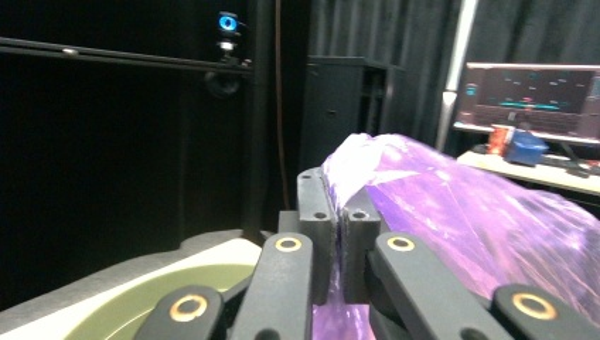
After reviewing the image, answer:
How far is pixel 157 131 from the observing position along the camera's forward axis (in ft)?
4.186

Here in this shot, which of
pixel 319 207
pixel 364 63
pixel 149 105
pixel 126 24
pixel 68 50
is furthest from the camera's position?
pixel 364 63

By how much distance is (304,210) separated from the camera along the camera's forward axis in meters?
0.083

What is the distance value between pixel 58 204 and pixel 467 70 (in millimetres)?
1907

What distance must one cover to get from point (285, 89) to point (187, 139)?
52.2cm

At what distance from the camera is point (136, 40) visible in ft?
3.548

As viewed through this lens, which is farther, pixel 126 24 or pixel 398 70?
pixel 398 70

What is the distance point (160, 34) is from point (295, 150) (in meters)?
0.807

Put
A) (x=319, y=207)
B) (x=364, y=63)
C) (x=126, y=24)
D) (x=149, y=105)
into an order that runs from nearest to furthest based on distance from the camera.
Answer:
(x=319, y=207) → (x=126, y=24) → (x=149, y=105) → (x=364, y=63)

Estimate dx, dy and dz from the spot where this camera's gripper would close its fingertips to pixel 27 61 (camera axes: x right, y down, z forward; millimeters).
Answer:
(-812, -327, 792)

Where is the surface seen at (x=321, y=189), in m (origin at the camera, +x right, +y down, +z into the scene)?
(0.007, 0.006, 0.094)

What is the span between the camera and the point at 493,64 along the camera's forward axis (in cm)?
154.2

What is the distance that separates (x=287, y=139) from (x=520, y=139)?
3.478 ft

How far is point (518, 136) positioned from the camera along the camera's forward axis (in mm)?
1360

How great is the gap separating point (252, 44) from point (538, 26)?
1.450m

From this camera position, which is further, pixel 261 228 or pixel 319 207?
pixel 261 228

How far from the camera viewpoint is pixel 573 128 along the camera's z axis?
1430 millimetres

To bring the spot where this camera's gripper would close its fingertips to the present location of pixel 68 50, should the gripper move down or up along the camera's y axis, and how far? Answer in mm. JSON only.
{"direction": "up", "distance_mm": 362}

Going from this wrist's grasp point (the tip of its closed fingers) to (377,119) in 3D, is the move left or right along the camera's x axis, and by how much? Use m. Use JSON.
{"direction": "right", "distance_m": 0.421}

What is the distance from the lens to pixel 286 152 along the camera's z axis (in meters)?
1.634

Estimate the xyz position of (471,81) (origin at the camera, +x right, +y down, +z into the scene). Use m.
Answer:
(0.898, -0.460, 1.591)

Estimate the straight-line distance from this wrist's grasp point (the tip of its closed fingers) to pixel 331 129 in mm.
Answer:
1502

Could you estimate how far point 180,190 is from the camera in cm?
141.6

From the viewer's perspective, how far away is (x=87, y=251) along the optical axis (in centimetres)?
117.4

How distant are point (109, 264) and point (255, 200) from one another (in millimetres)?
721

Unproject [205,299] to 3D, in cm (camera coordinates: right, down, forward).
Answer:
(-1.7, 2.4, 5.7)

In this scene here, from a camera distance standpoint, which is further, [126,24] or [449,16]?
[449,16]
